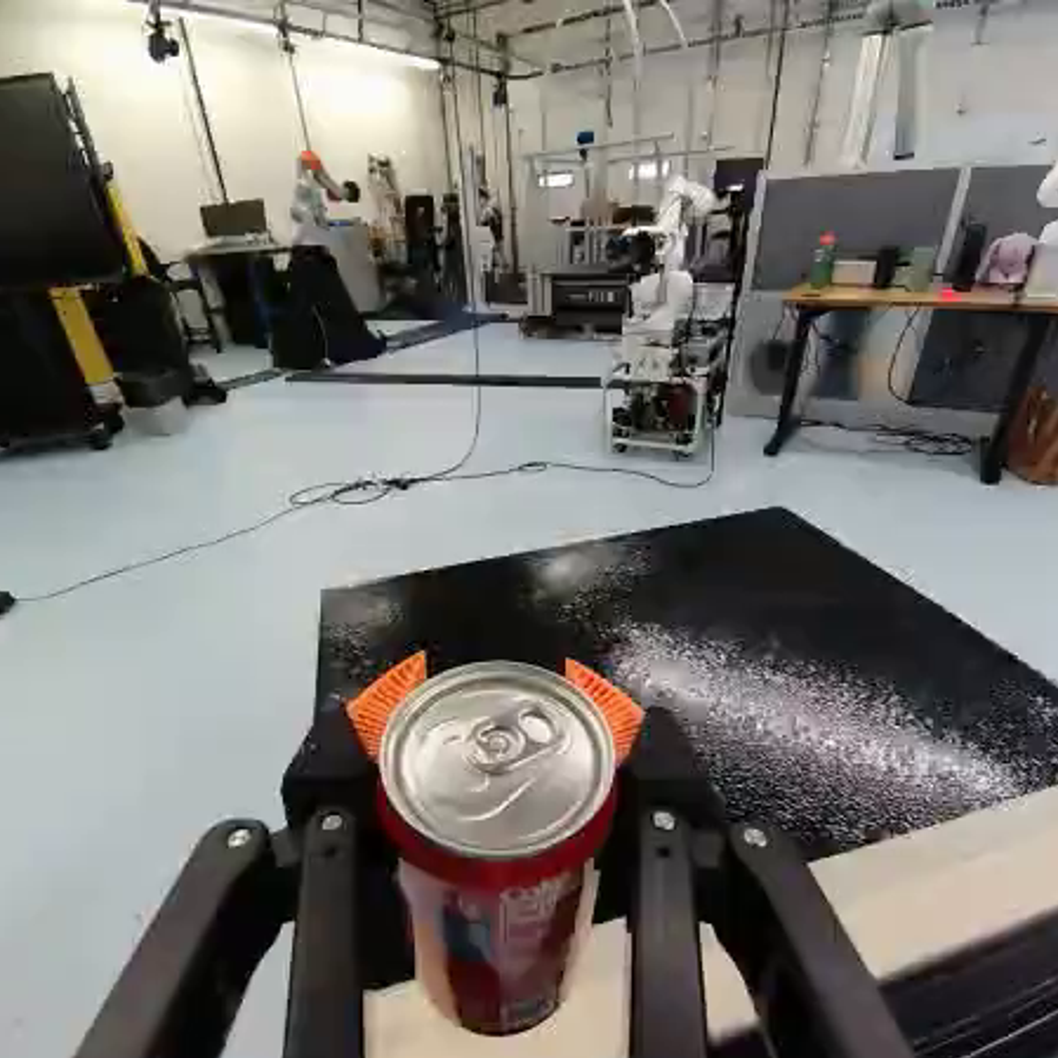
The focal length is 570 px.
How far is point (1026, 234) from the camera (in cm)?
225.9
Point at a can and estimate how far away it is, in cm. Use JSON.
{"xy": [519, 873], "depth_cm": 11.9}
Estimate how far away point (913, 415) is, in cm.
299.9
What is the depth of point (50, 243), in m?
2.811
